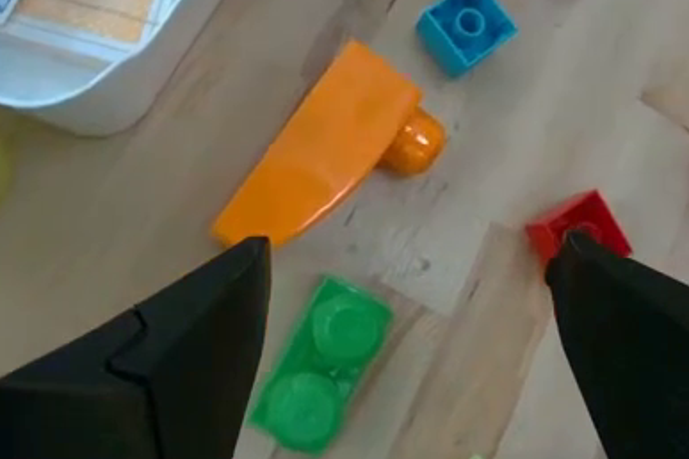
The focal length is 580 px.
What side-to-side motion aligns the claw with the white tray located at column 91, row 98?
Left: 9.2 centimetres.
Q: how far are the fingertips from the green block located at column 332, row 349?
11.2 centimetres.
What's the left-right separation from the fingertips to the orange block located at column 360, row 127?
Left: 1.0 centimetres.
How far must the jaws travel forward to reach the level of the white tray?
7.4 centimetres.
The orange block located at column 360, row 127: how far in front of the fingers, along the direction the hand points?
12.3 centimetres.
